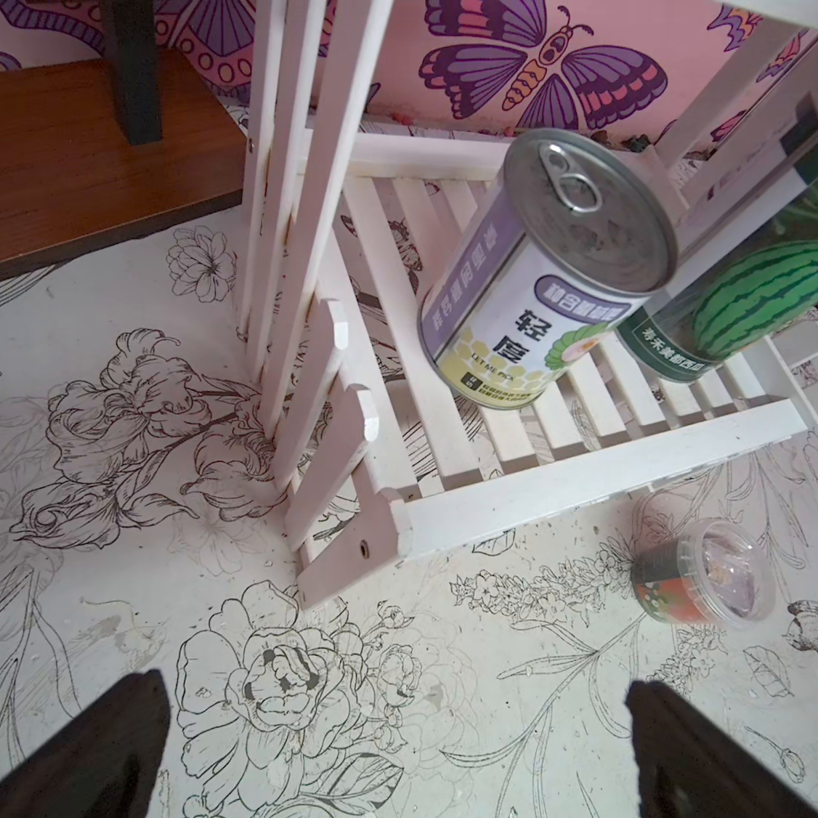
For a two-finger grasp, how wide is the can at (567, 249)?
=> Edge to edge, the can at (567, 249) spans 6.4 cm.
camera to the can at (567, 249) distance pls
=> From the lens, the can at (567, 249) is about 16.7 cm away.
